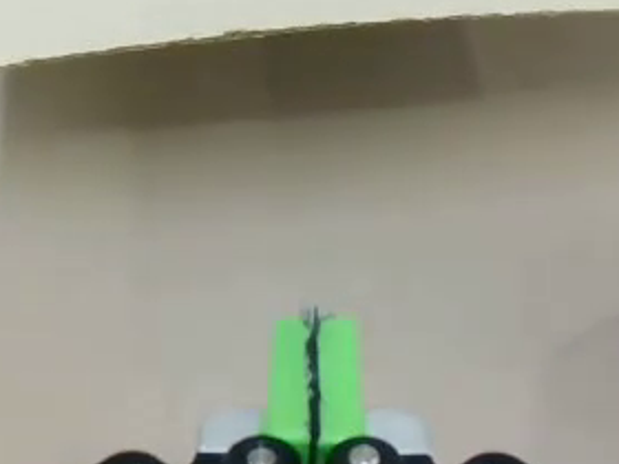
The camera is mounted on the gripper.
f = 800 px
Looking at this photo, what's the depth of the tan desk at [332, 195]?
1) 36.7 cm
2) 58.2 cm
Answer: 1) 36.7 cm
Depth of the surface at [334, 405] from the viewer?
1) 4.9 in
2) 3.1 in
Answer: 1) 4.9 in
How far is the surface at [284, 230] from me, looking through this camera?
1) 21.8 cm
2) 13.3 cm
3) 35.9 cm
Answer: 3) 35.9 cm
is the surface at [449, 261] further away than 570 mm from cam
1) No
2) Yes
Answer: 1) No
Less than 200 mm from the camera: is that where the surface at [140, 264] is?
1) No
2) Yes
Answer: 1) No
